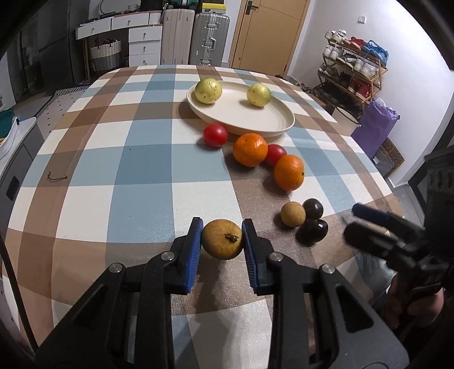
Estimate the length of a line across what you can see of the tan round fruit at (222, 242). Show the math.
True span ≈ 2.8 cm
Edges: (222, 218), (222, 260)
Span in pixels = 260 − 218 = 42 px
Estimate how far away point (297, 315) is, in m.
0.044
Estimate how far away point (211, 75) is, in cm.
44.7
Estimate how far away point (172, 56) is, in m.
1.421
